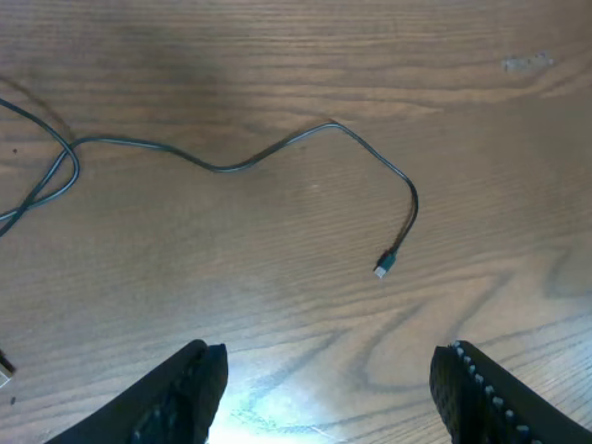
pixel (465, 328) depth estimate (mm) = 372
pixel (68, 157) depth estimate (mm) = 311
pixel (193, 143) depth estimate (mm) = 335
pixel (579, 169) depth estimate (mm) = 442
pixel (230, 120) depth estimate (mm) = 346
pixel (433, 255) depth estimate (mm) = 375
